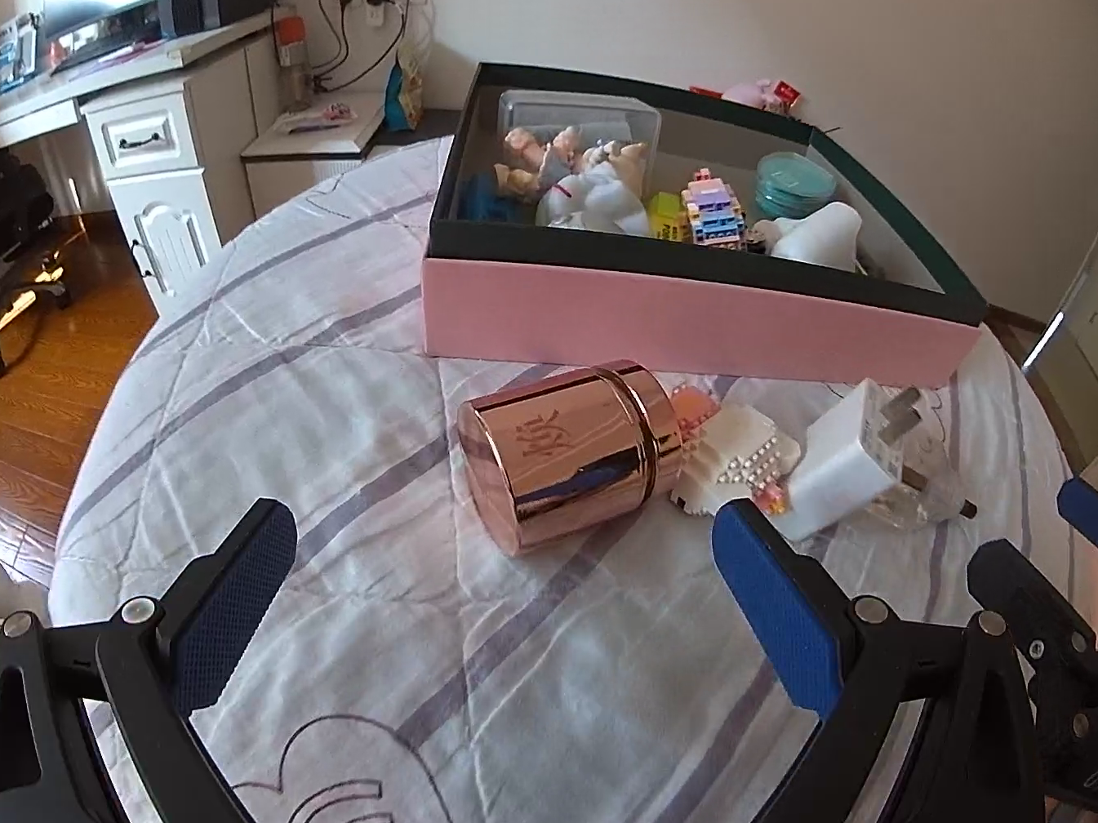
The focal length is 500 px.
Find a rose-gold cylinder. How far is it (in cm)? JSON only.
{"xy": [568, 452], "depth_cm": 12.0}
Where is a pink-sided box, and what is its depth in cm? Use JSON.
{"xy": [504, 290], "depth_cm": 17.1}
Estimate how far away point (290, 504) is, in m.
0.141
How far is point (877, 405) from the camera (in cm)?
12.9
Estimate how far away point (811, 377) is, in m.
0.198
